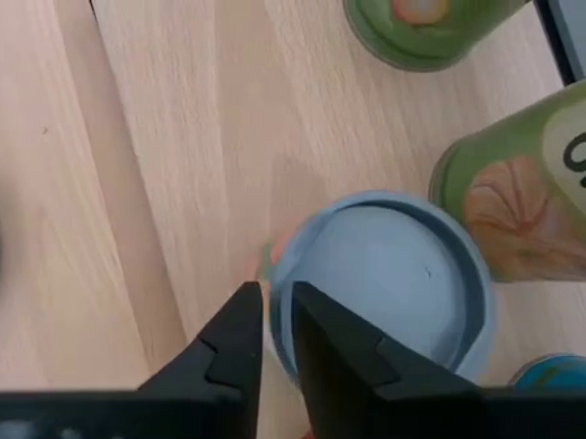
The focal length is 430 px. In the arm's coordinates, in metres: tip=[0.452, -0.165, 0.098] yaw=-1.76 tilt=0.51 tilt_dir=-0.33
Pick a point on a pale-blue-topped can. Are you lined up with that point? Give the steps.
Pale-blue-topped can: at (380, 281)
Where the gripper would land: (245, 302)
Gap right in the image ≈ 0.030 m
Gap up in the image ≈ 0.007 m
Image right, in the arm's axes = (cos(yaw), sin(yaw)) = (cos(-1.76), sin(-1.76)) = (-0.188, -0.982)
Image up, in the arm's axes = (-sin(yaw), cos(yaw)) = (0.982, -0.188)
Move = gap right × image right + gap up × image up = 0.030 × (-0.188, -0.982) + 0.007 × (0.982, -0.188) = (0.001, -0.031) m
Target = tip + move = (0.452, -0.165) + (0.001, -0.031) = (0.453, -0.196) m
Length of the move = √(0.001² + (-0.031)²) = 0.031 m
Lined up (within 0.02 m)? 0.031 ≥ 0.02, so no
